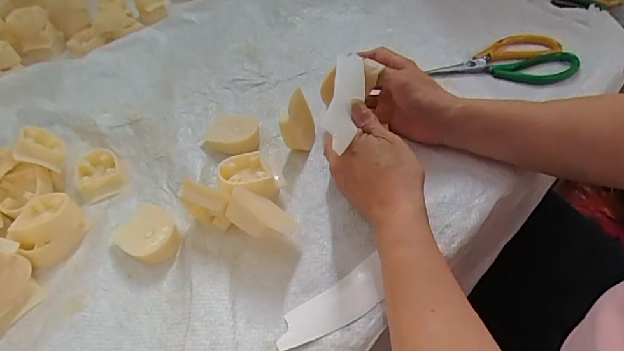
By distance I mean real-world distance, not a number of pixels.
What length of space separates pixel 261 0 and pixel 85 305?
1.720 feet

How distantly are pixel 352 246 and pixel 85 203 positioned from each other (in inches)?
11.56

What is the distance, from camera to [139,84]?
0.55 m

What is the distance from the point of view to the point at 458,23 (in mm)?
580

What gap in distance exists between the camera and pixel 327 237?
0.36 m

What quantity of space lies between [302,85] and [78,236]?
308mm

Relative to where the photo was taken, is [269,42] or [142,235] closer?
[142,235]

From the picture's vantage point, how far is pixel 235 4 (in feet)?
2.14

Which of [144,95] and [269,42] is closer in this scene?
[144,95]

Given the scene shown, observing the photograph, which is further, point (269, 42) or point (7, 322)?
point (269, 42)

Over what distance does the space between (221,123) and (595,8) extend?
1.751 ft

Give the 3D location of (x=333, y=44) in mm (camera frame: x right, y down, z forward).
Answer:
(33, -200, 593)

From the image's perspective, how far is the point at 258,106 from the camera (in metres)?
0.50

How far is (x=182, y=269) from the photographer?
34.9cm

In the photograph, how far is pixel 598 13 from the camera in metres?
0.53

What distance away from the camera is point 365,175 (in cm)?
30.6

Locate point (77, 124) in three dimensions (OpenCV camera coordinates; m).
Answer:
(-0.298, -0.065, 0.493)

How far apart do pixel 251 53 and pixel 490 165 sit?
1.207ft

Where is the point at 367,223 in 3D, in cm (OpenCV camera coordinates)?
(5.1, 4.4, 35.8)

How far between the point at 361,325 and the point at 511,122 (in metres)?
0.23

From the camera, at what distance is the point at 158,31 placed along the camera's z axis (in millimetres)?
644

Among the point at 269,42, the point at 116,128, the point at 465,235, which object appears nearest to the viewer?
the point at 465,235

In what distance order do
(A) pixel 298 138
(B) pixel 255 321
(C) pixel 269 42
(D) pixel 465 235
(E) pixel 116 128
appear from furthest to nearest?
(C) pixel 269 42
(E) pixel 116 128
(A) pixel 298 138
(D) pixel 465 235
(B) pixel 255 321
